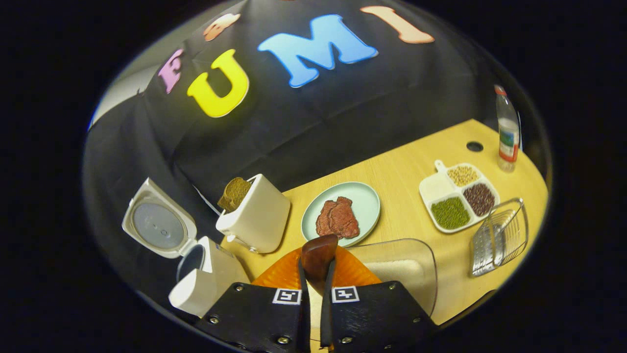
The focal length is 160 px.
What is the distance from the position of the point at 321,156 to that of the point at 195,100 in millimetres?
676

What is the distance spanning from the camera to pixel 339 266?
0.098 metres

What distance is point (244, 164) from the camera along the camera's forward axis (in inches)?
26.85

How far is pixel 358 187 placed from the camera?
41.7 cm

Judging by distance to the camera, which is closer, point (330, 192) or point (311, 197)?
point (330, 192)

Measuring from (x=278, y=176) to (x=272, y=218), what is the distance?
1.070 ft

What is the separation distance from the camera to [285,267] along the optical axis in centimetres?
9.8

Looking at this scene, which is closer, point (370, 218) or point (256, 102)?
point (370, 218)

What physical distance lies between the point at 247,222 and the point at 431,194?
0.442m

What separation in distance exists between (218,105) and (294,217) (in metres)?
0.605

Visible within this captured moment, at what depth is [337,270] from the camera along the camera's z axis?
0.093 metres

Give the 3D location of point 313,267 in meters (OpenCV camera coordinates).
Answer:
(-0.001, 0.072, 0.098)

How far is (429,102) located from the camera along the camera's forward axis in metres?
0.412

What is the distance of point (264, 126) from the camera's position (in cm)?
57.1

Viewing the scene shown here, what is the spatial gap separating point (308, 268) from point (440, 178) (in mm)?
362

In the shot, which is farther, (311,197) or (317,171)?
(317,171)

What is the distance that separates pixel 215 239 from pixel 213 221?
0.408 ft

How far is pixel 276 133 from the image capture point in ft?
1.929

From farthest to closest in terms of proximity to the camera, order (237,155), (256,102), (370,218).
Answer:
(237,155), (256,102), (370,218)

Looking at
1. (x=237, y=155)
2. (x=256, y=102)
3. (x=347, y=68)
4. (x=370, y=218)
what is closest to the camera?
(x=370, y=218)

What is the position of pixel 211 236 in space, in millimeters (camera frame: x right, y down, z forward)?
(-550, 340, 660)

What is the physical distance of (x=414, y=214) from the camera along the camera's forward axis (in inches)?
11.02

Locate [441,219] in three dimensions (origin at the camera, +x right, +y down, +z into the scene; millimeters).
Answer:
(242, 85, 221)
